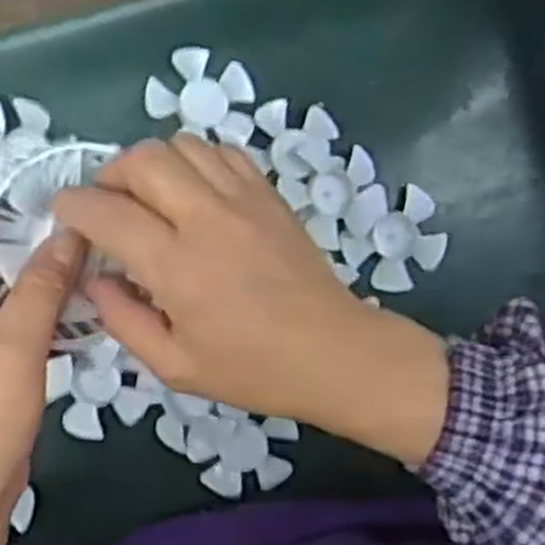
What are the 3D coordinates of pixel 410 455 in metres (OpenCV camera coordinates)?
(0.056, 0.075, 0.391)

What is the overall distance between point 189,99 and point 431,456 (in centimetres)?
34.1

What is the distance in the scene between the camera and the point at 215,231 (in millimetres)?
373

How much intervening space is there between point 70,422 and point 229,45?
277mm

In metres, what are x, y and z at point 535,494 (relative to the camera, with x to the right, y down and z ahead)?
(0.104, 0.088, 0.377)

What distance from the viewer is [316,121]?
0.666m

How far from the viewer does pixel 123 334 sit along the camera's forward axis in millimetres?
396

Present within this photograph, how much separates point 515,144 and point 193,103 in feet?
0.777

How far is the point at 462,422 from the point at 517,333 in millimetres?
59

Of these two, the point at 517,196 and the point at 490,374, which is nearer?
the point at 490,374

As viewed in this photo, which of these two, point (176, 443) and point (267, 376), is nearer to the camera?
point (267, 376)

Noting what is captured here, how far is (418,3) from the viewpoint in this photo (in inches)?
26.87

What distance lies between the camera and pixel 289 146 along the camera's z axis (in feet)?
2.156

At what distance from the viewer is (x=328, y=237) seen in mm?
661

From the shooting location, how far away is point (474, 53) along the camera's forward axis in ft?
2.269

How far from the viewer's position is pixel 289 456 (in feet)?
2.175

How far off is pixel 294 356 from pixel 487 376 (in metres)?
0.083

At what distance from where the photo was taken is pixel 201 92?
2.126 ft

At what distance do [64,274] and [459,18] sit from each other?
15.94 inches

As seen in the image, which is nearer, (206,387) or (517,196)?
(206,387)

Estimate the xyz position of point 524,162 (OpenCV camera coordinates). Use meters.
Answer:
(0.185, -0.080, 0.699)
